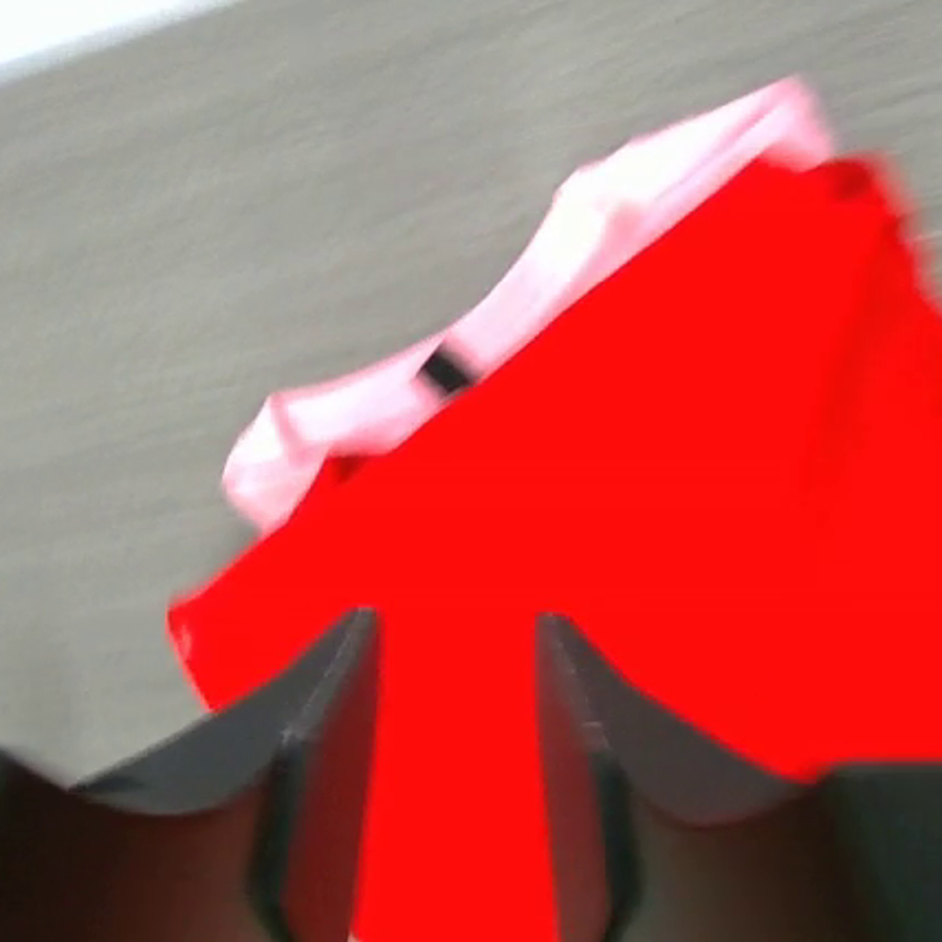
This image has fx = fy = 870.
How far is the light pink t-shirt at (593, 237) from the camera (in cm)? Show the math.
True size ≈ 24.5 cm
Edges: (222, 483), (811, 93)
Size in the image = √((811 - 222)² + (483 - 93)²) = 706 px
Distance from the camera = focal length × true size / size in the image = 870 × 24.5 / 706 = 30.2 cm
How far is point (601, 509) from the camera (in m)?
0.252
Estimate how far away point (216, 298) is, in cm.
33.1
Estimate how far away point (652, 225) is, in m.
0.282
